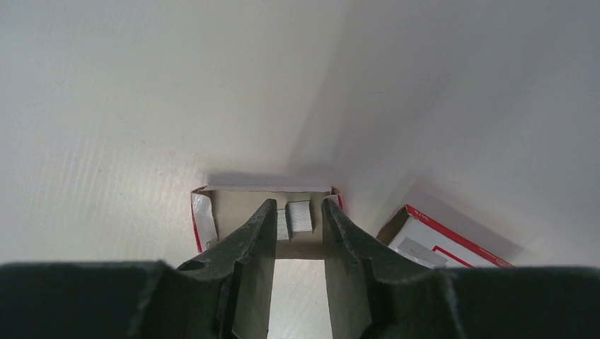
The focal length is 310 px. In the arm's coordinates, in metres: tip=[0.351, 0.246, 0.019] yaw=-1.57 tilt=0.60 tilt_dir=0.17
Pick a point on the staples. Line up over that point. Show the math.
Staples: at (300, 219)
Spot straight below the gripper: (300, 198)
Offset right in the image ~ -0.001 m
Offset up in the image ~ -0.012 m
Image right, in the arm's axes = (cos(yaw), sin(yaw)) = (cos(-1.57), sin(-1.57)) = (0.001, -1.000)
Image up, in the arm's axes = (-sin(yaw), cos(yaw)) = (1.000, 0.001)
Move = offset right * image right + offset up * image up = -0.001 * (0.001, -1.000) + (-0.012) * (1.000, 0.001) = (-0.012, 0.001) m
Goal = tip + move = (0.351, 0.246) + (-0.012, 0.001) = (0.339, 0.247) m
Distance to move = sqrt((-0.012)**2 + 0.001**2) = 0.012 m
Lined up already (within 0.02 m)? 0.012 < 0.02, so yes
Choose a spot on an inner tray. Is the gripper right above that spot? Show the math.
Inner tray: at (233, 206)
Spot straight below the gripper: (300, 198)
Offset right in the image ~ -0.036 m
Offset up in the image ~ -0.006 m
Image right, in the arm's axes = (cos(yaw), sin(yaw)) = (cos(-1.57), sin(-1.57)) = (0.001, -1.000)
Image up, in the arm's axes = (-sin(yaw), cos(yaw)) = (1.000, 0.001)
Move = offset right * image right + offset up * image up = -0.036 * (0.001, -1.000) + (-0.006) * (1.000, 0.001) = (-0.006, 0.036) m
Goal = tip + move = (0.351, 0.246) + (-0.006, 0.036) = (0.345, 0.282) m
Distance to move = sqrt((-0.006)**2 + 0.036**2) = 0.036 m
Lined up (within 0.02 m)? 0.036 >= 0.02, so no
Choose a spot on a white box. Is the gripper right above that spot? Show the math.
White box: at (442, 244)
Spot straight below the gripper: (300, 198)
Offset right in the image ~ 0.068 m
Offset up in the image ~ -0.015 m
Image right, in the arm's axes = (cos(yaw), sin(yaw)) = (cos(-1.57), sin(-1.57)) = (0.001, -1.000)
Image up, in the arm's axes = (-sin(yaw), cos(yaw)) = (1.000, 0.001)
Move = offset right * image right + offset up * image up = 0.068 * (0.001, -1.000) + (-0.015) * (1.000, 0.001) = (-0.015, -0.068) m
Goal = tip + move = (0.351, 0.246) + (-0.015, -0.068) = (0.336, 0.178) m
Distance to move = sqrt((-0.015)**2 + (-0.068)**2) = 0.070 m
Lined up (within 0.02 m)? 0.070 >= 0.02, so no
